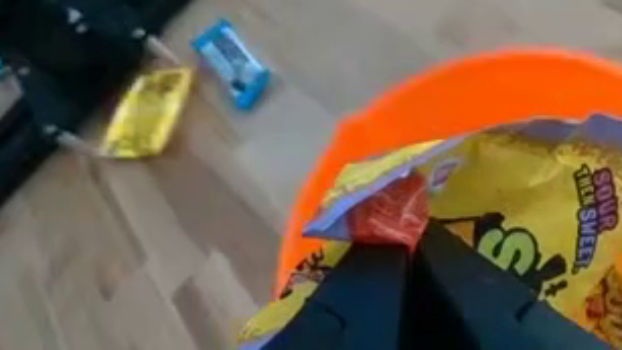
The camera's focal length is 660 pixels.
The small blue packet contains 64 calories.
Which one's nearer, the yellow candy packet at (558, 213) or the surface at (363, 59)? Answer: The yellow candy packet at (558, 213)
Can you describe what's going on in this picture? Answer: A dark gripper is reaching into a colorful yellow and purple candy bag that sits over a bright orange round object, possibly a bowl. On the light wood-look surface nearby lie a small yellow packet and a small blue packet. Part of a black object with pale rods shows in the upper left corner.
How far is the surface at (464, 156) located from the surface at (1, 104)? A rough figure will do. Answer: 64 centimeters
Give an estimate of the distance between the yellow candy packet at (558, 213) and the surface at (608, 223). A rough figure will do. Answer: 1 centimeter
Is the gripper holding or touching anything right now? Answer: It appears to be touching the big yellow and purple candy bag, near a reddish patch at its edge.
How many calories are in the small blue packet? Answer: The small blue packet contains 64 calories.
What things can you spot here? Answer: I can see a large yellow candy bag, a round orange object, a small yellow packet, a small blue packet, a dark gripper and part of a black object on a wood-look surface.
